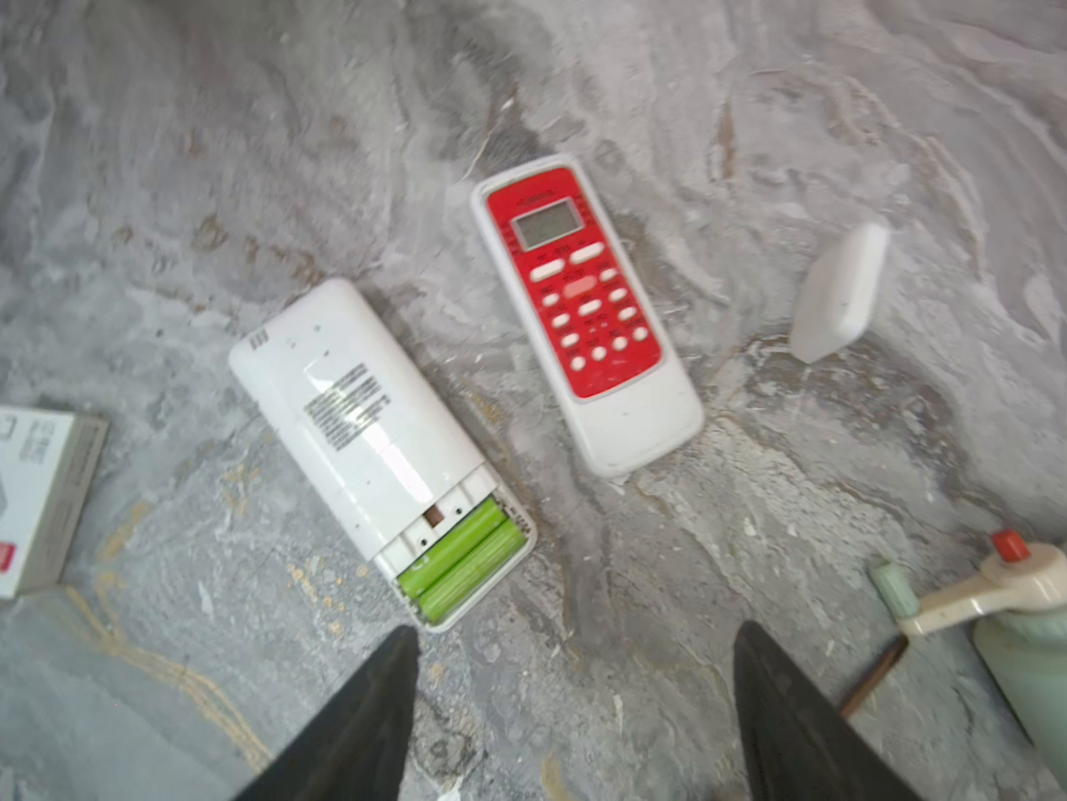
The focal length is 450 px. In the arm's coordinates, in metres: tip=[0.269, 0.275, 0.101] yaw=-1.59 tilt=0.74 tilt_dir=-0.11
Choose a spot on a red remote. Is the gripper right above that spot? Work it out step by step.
Red remote: pixel (583, 306)
Spot straight below the gripper: (550, 590)
Gap right in the picture ≈ 0.011 m
Gap up in the picture ≈ 0.106 m
Picture right, in the arm's axes = (cos(yaw), sin(yaw)) = (cos(-1.59), sin(-1.59)) = (-0.019, -1.000)
Picture up, in the arm's axes = (-sin(yaw), cos(yaw)) = (1.000, -0.019)
Move = gap right × picture right + gap up × picture up = 0.011 × (-0.019, -1.000) + 0.106 × (1.000, -0.019) = (0.106, -0.013) m
Goal = tip + move = (0.269, 0.275) + (0.106, -0.013) = (0.375, 0.262) m
Distance to move = √(0.106² + (-0.013)²) = 0.107 m
Lined up (within 0.02 m)? 0.107 ≥ 0.02, so no
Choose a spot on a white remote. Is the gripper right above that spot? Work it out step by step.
White remote: pixel (361, 416)
Spot straight below the gripper: (550, 590)
Gap right in the picture ≈ -0.072 m
Gap up in the picture ≈ 0.061 m
Picture right, in the arm's axes = (cos(yaw), sin(yaw)) = (cos(-1.59), sin(-1.59)) = (-0.019, -1.000)
Picture up, in the arm's axes = (-sin(yaw), cos(yaw)) = (1.000, -0.019)
Move = gap right × picture right + gap up × picture up = -0.072 × (-0.019, -1.000) + 0.061 × (1.000, -0.019) = (0.062, 0.071) m
Goal = tip + move = (0.269, 0.275) + (0.062, 0.071) = (0.331, 0.346) m
Distance to move = √(0.062² + 0.071²) = 0.094 m
Lined up (within 0.02 m)? 0.094 ≥ 0.02, so no
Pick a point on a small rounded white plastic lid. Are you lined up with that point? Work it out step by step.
Small rounded white plastic lid: pixel (839, 291)
Spot straight below the gripper: (550, 590)
Gap right in the picture ≈ 0.118 m
Gap up in the picture ≈ 0.110 m
Picture right, in the arm's axes = (cos(yaw), sin(yaw)) = (cos(-1.59), sin(-1.59)) = (-0.019, -1.000)
Picture up, in the arm's axes = (-sin(yaw), cos(yaw)) = (1.000, -0.019)
Move = gap right × picture right + gap up × picture up = 0.118 × (-0.019, -1.000) + 0.110 × (1.000, -0.019) = (0.108, -0.120) m
Goal = tip + move = (0.269, 0.275) + (0.108, -0.120) = (0.377, 0.155) m
Distance to move = √(0.108² + (-0.120)²) = 0.161 m
Lined up (within 0.02 m)? 0.161 ≥ 0.02, so no
